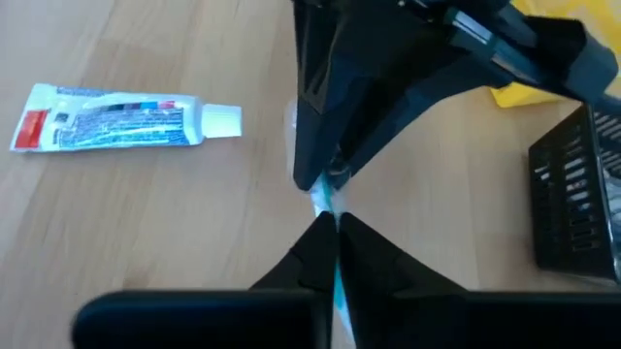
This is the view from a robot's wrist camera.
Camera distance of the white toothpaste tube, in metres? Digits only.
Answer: 0.147
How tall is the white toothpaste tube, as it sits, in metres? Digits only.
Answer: 0.018
